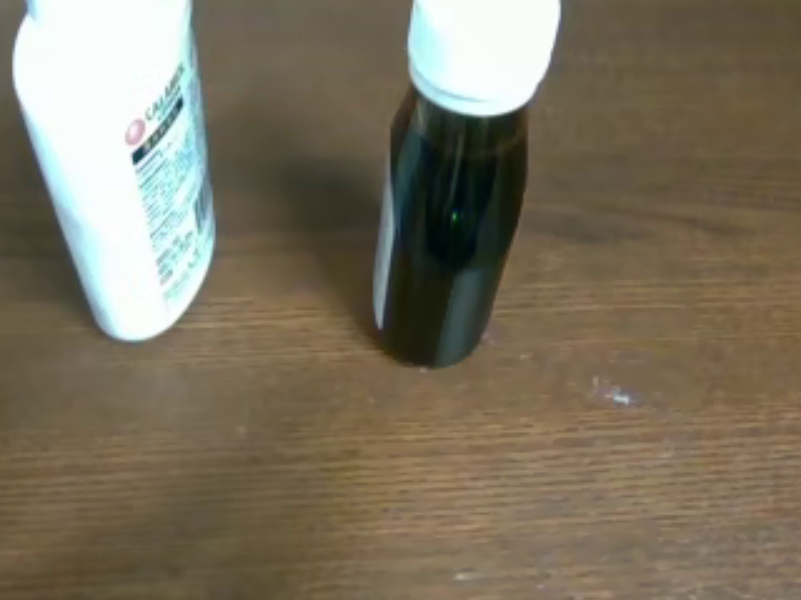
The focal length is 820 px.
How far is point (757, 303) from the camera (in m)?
0.262
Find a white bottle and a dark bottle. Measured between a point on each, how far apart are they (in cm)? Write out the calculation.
White bottle: pixel (103, 61), depth ≈ 16.8 cm
Dark bottle: pixel (486, 11), depth ≈ 16.3 cm
Offset in the image plane ≈ 7.9 cm
Depth offset = 16.8 − 16.3 = 0.5 cm
Straight-line distance = √(offset in the image plane² + depth offset²) = √(7.9² + 0.5²) = 7.9 cm
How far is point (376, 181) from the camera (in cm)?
28.5
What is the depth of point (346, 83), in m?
0.316
